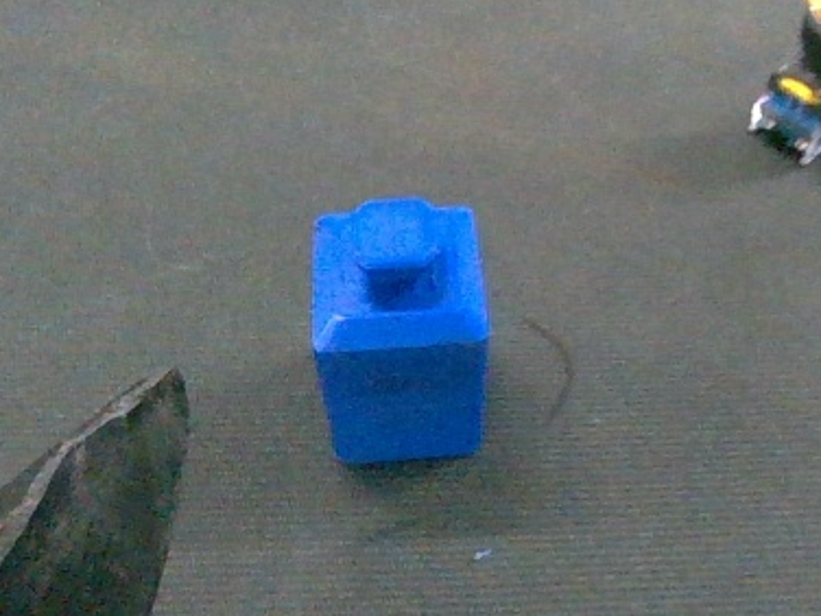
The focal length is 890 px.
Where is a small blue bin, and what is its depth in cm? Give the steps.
Location: (400, 320)
Opposite edges: (313, 330), (488, 330)
Apparent span = 488 − 313 = 175 px
Physical span ≈ 4.4 cm
Distance from the camera = focal length × physical span / apparent span = 890 × 4.4 / 175 = 22.4 cm
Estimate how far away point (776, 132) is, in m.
0.382
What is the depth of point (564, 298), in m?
0.320
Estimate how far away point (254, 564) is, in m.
0.254
